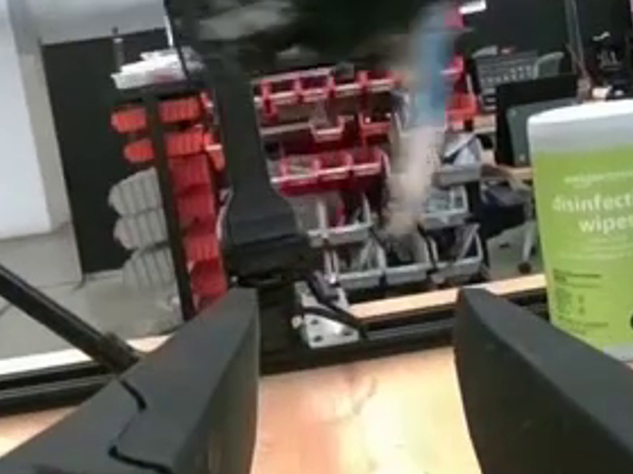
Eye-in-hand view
Q: Of the two, point (289, 112) and point (463, 438), which one is farther back?
A: point (289, 112)
Q: Tell me the distance from the viewpoint to point (309, 450).
A: 56.7 centimetres
Q: I'd like the distance from the camera to point (522, 146).
A: 230.3 centimetres
Q: How much distance separates the camera from point (302, 266)?
A: 71.7 centimetres
Q: Guess how far point (491, 379) is from the lens.
A: 9.3 centimetres
Q: Work out how far point (466, 182) is from the camera's viewpoint.
A: 232.5 centimetres
